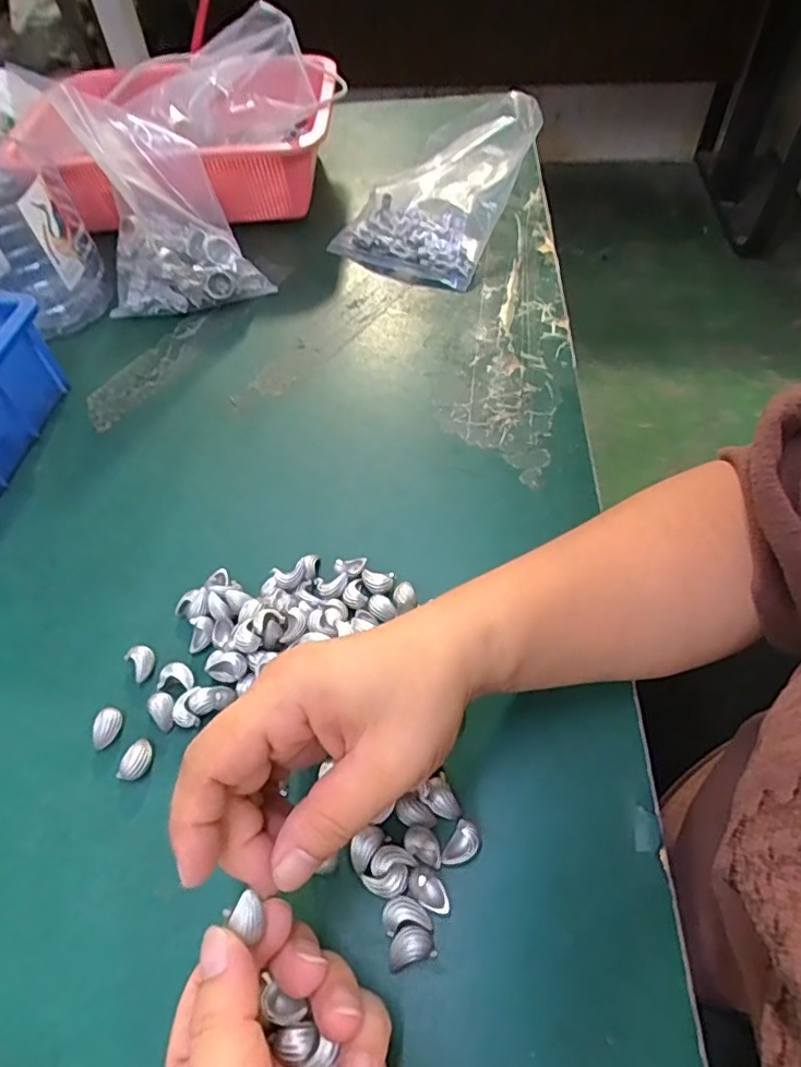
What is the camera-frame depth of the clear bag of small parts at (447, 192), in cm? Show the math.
Opposite edges: (497, 93), (412, 282)
Real span across the view ≈ 19.0 cm
Apparent span = √((497 - 412)² + (282 - 93)²) = 207 px
Focal length ≈ 600 px
Distance = focal length × real span / apparent span = 600 × 19.0 / 207 = 55.1 cm
